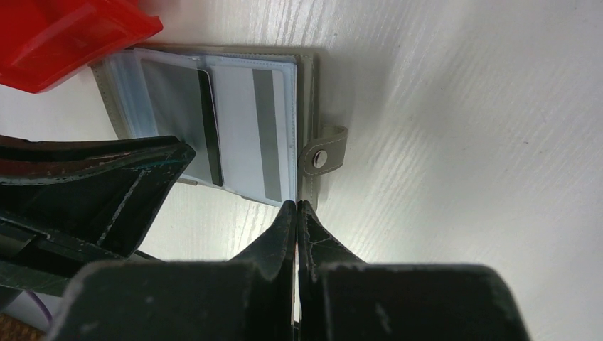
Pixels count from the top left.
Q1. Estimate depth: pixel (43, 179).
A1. about 5.3 in

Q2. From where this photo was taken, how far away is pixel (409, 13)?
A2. about 5.7 in

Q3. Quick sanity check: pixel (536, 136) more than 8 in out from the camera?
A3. no

